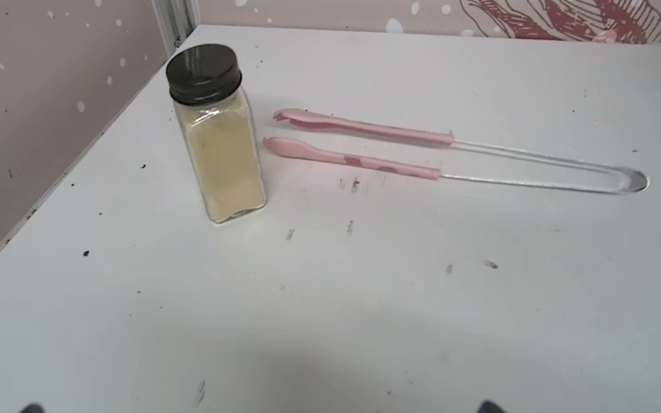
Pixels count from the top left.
[INFO] the surface at [385, 310] distance from lens: 0.255 m.
[INFO] the surface at [116, 324] z distance from camera: 0.246 m.
[INFO] the surface at [491, 314] → the surface at [116, 324] length: 0.213 m.
[INFO] Euclidean the surface at [385, 310]–the surface at [31, 6]: 0.372 m.
[INFO] 3D distance between the surface at [649, 134] and the surface at [208, 396]: 0.339 m.
[INFO] distance from camera to the surface at [57, 198]: 0.312 m.
